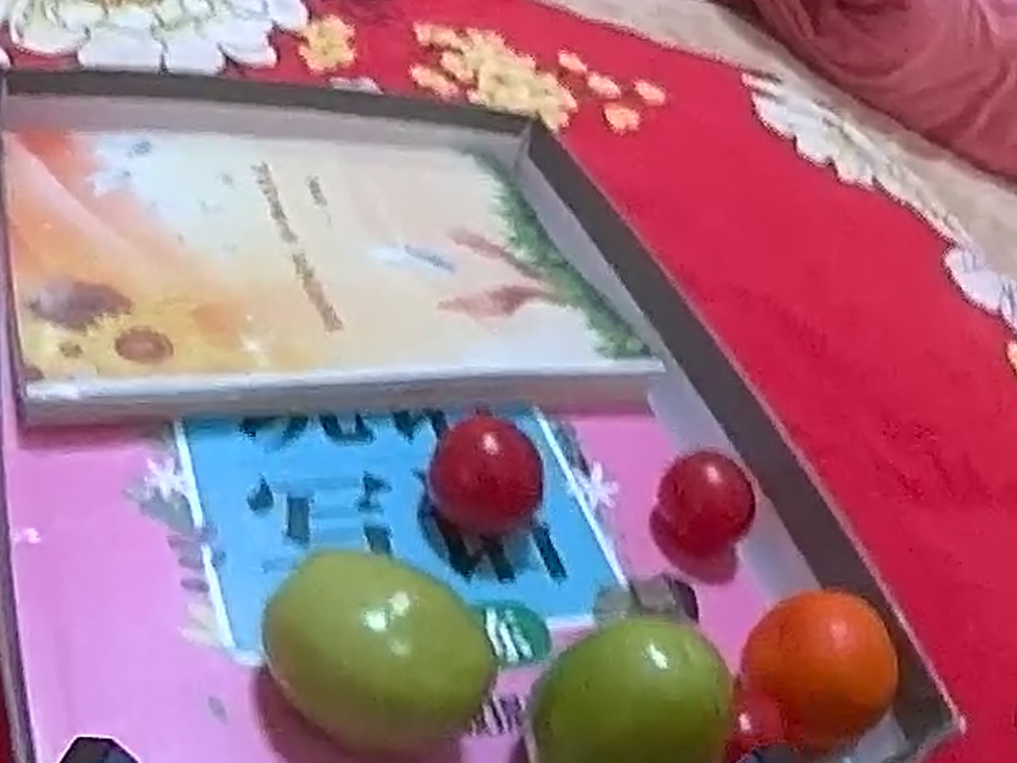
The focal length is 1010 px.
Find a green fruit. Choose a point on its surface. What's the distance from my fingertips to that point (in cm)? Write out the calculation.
Where the fingertips would meet: at (442, 755), depth ≈ 13.1 cm
Green fruit: at (378, 654), depth ≈ 19.5 cm
Forward = object depth - fingertip depth = 19.5 - 13.1 = 6.4 cm
Right of the fingertips ≈ -1.3 cm
Down from the fingertips ≈ -0.3 cm
Total distance = √(forward² + right² + down²) = √(6.4² + (-1.3)² + (-0.3)²) = 6.5 cm
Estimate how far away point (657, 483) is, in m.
0.310
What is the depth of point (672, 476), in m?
0.286
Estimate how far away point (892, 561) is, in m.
0.320
